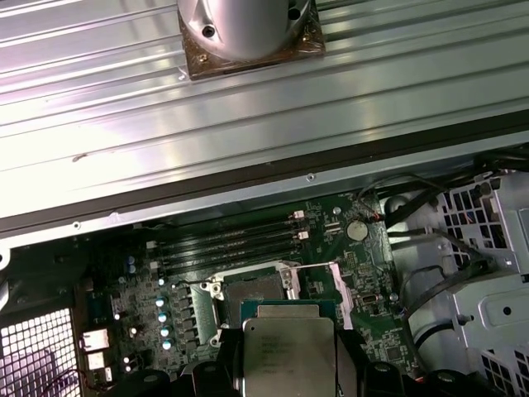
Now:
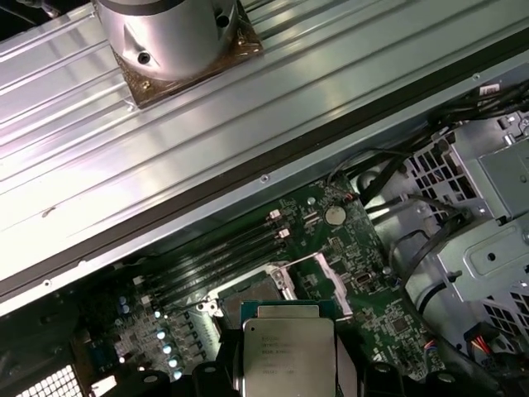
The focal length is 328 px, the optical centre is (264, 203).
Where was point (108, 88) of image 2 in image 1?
[165, 53]
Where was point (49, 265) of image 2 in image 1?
[79, 208]
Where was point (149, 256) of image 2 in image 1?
[166, 224]
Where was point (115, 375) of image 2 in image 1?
[107, 330]
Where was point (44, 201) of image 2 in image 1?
[78, 146]
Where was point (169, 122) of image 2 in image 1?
[215, 100]
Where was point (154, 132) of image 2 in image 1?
[198, 106]
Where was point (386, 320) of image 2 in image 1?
[381, 345]
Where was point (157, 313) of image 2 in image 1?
[161, 281]
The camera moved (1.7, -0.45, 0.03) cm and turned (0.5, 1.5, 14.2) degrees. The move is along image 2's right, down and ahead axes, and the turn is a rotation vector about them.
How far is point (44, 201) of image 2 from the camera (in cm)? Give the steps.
In image 1: (78, 146)
Lens distortion: small
Corrected for the turn = (78, 146) rotated by (-0.5, -1.5, -14.2) degrees = (59, 197)
Shift in x = 59 − 44 = 15 px
Pixels from centre = 59 − 264 = -205 px
Depth = (focal length × move right − pixels from centre × move ahead) / shift = (328 × 1.7 − (-205) × 0.03) / 15 = (557.6 − (-6.15)) / 15 = 563.75 / 15 = 37.6 cm
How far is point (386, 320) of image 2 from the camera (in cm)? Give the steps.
In image 1: (381, 345)
Lens distortion: small
Corrected for the turn = (381, 345) rotated by (-0.5, -1.5, -14.2) degrees = (403, 315)
Shift in x = 403 − 386 = 17 px
Pixels from centre = 403 − 264 = 139 px
Depth = (focal length × move right − pixels from centre × move ahead) / shift = (328 × 1.7 − 139 × 0.03) / 17 = (557.6 − 4.17) / 17 = 553.43 / 17 = 32.6 cm
